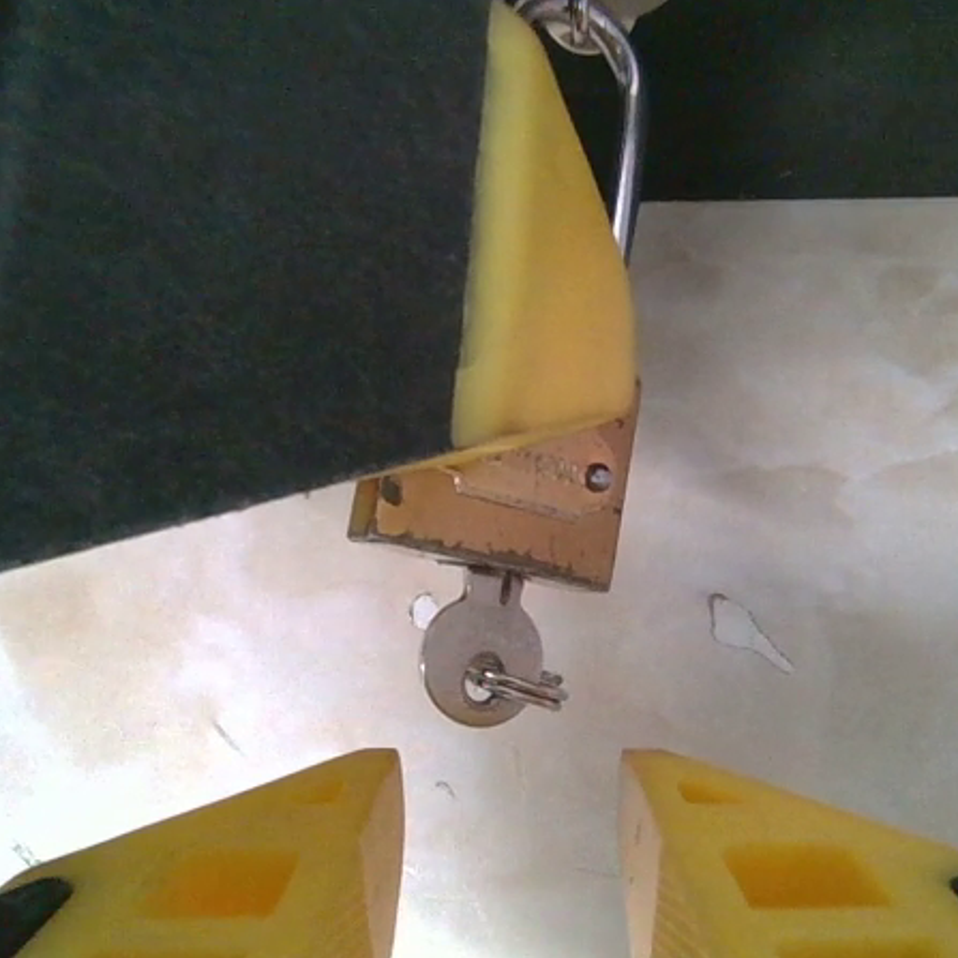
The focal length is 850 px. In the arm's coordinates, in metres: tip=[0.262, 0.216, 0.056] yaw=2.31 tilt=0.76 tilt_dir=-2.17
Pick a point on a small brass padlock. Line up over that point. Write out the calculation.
Small brass padlock: at (494, 513)
Spot straight below the gripper: (570, 770)
Gap right in the picture: about 0.001 m
Gap up in the picture: about 0.029 m
Picture right, in the arm's axes = (cos(yaw), sin(yaw)) = (cos(2.31), sin(2.31)) = (-0.674, 0.739)
Picture up, in the arm's axes = (-sin(yaw), cos(yaw)) = (-0.739, -0.674)
Move = gap right * picture right + gap up * picture up = 0.001 * (-0.674, 0.739) + 0.029 * (-0.739, -0.674) = (-0.022, -0.019) m
Goal = tip + move = (0.262, 0.216) + (-0.022, -0.019) = (0.240, 0.197) m
Distance to move = sqrt((-0.022)^2 + (-0.019)^2) = 0.029 m
Already lined up (within 0.02 m)? 0.029 >= 0.02, so no
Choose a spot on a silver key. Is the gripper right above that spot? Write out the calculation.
Silver key: at (479, 659)
Spot straight below the gripper: (570, 770)
Gap right in the picture: about -0.003 m
Gap up in the picture: about 0.015 m
Picture right, in the arm's axes = (cos(yaw), sin(yaw)) = (cos(2.31), sin(2.31)) = (-0.674, 0.739)
Picture up, in the arm's axes = (-sin(yaw), cos(yaw)) = (-0.739, -0.674)
Move = gap right * picture right + gap up * picture up = -0.003 * (-0.674, 0.739) + 0.015 * (-0.739, -0.674) = (-0.009, -0.012) m
Goal = tip + move = (0.262, 0.216) + (-0.009, -0.012) = (0.253, 0.204) m
Distance to move = sqrt((-0.009)^2 + (-0.012)^2) = 0.015 m
Lined up (within 0.02 m)? 0.015 < 0.02, so yes
